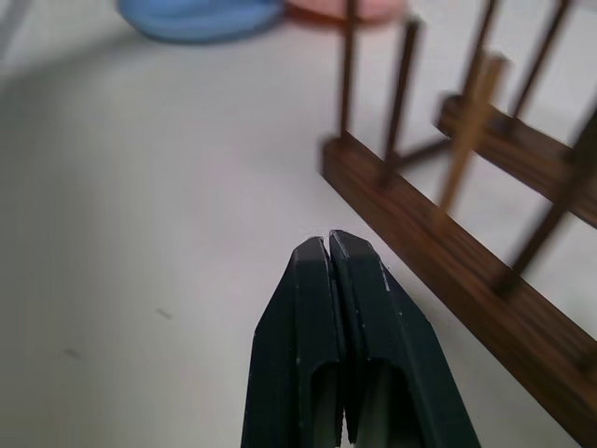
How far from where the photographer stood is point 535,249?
4.94 inches

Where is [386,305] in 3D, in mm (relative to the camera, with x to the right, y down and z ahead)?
(17, 15, 66)

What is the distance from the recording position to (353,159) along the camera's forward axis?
204 mm

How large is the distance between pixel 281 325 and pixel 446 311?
11.7cm

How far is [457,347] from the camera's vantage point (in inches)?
5.85

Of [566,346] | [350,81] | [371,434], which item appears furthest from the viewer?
[350,81]

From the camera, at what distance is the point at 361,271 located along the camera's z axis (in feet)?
0.241

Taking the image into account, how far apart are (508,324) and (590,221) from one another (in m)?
0.091

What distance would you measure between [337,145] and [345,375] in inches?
6.56

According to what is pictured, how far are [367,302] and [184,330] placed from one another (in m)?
0.115

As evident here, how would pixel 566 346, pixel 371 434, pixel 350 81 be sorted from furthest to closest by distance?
pixel 350 81 > pixel 566 346 > pixel 371 434

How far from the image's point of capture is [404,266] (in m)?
0.176

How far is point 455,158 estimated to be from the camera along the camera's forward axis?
13.9cm

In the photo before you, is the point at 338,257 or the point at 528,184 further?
the point at 528,184

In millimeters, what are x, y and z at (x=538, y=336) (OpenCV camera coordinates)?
(89, 41, 132)

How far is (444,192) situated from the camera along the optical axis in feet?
0.496

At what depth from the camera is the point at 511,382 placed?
0.139 metres

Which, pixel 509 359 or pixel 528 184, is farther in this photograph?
pixel 528 184

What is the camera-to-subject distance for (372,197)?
0.184 m

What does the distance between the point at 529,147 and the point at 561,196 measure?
0.373 feet

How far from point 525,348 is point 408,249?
60 mm

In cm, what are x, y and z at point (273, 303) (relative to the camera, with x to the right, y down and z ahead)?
(-0.4, 1.5, 7.1)

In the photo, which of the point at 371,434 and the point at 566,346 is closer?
the point at 371,434
